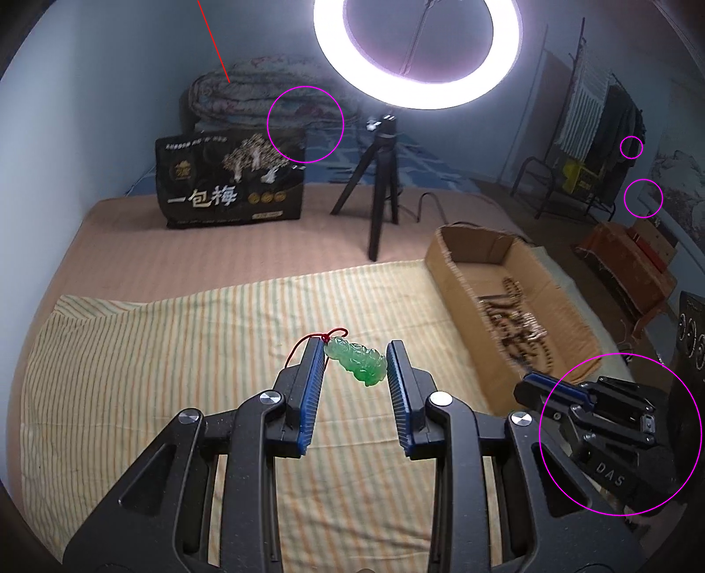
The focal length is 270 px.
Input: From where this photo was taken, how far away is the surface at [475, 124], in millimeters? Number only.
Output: 1576
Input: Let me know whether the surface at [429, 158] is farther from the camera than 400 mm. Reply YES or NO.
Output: YES
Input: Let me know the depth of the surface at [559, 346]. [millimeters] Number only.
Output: 294
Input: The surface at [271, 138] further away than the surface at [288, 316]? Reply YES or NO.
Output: YES
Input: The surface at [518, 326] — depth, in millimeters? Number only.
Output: 314
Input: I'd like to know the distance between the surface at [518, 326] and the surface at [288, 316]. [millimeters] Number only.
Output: 296
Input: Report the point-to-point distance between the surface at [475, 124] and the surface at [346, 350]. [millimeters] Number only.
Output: 2044
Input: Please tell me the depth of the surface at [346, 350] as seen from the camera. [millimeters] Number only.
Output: 113
